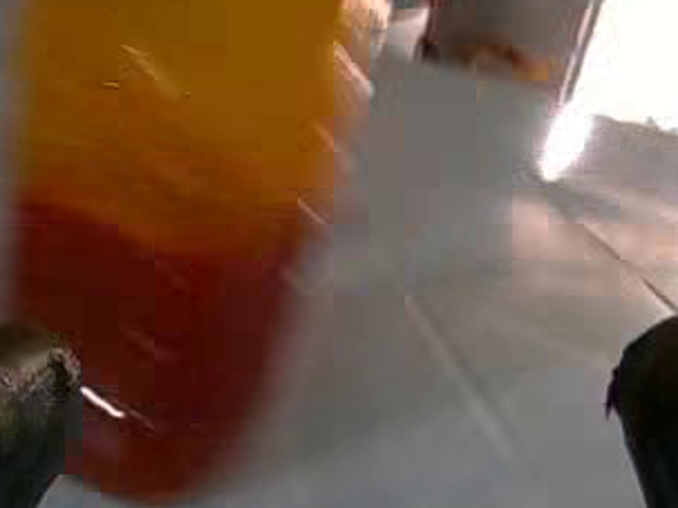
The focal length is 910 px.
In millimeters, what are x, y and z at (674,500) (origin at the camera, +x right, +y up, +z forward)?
(32, -24, 89)

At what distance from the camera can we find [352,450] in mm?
236

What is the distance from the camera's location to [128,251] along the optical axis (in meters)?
0.16

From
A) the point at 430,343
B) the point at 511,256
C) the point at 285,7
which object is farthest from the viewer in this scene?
the point at 511,256

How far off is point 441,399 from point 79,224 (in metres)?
0.15

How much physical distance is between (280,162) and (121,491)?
0.08m

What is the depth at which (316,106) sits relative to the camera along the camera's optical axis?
150 mm

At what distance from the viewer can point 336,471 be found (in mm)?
225

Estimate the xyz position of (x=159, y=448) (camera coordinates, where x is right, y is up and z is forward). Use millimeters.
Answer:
(-36, -39, 176)

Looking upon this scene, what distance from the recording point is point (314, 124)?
0.496ft

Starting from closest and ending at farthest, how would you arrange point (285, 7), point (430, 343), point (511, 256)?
point (285, 7) → point (430, 343) → point (511, 256)

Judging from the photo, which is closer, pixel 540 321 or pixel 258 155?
pixel 258 155

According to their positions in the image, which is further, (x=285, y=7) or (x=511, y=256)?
(x=511, y=256)

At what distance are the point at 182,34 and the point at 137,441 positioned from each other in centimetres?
8.0

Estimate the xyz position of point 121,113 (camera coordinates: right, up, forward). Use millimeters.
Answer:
(-36, 23, 151)

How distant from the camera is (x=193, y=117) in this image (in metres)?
0.15

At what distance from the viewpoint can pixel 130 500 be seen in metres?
0.19

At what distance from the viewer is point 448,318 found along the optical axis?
0.33m

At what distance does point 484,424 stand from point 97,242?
0.14 meters

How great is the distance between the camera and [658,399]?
0.313 feet

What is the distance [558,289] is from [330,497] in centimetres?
20.0
